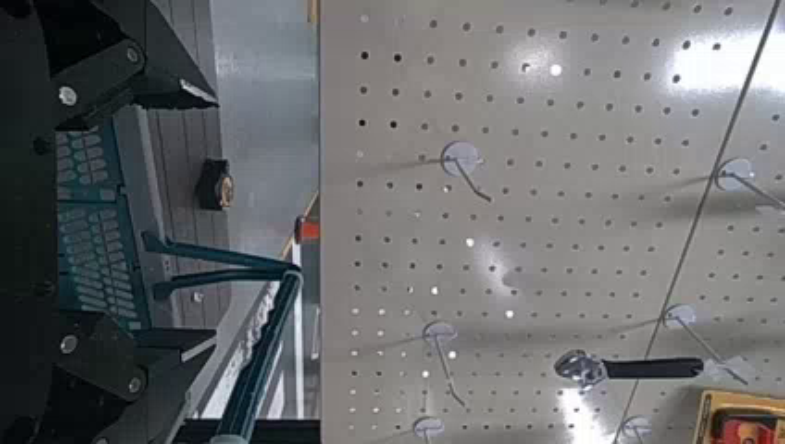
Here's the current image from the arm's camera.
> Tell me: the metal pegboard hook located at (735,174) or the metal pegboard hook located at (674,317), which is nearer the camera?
the metal pegboard hook located at (735,174)
